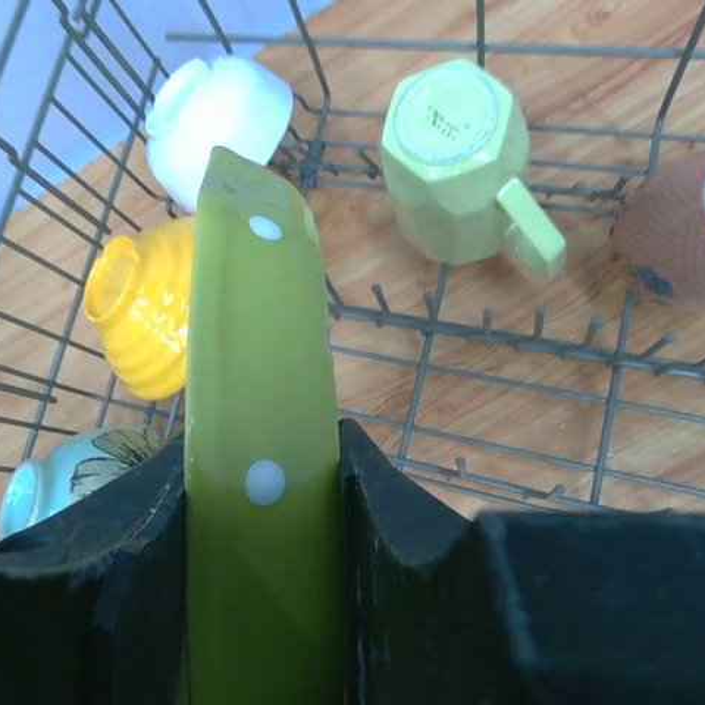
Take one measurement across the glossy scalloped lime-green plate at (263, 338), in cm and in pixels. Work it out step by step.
True span ≈ 2.7 cm
Opposite edges: (185, 425), (338, 425)
Span in pixels = 338 − 185 = 153 px
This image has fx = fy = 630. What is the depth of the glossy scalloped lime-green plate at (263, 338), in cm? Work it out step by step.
Distance = focal length × true span ÷ span in pixels = 630 × 2.7 ÷ 153 = 11.1 cm
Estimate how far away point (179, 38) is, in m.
0.472
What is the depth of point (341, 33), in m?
0.525
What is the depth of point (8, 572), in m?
0.043
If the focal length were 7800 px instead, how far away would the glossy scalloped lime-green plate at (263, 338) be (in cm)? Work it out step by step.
Distance = focal length × true span ÷ span in pixels = 7800 × 2.7 ÷ 153 = 137.6 cm
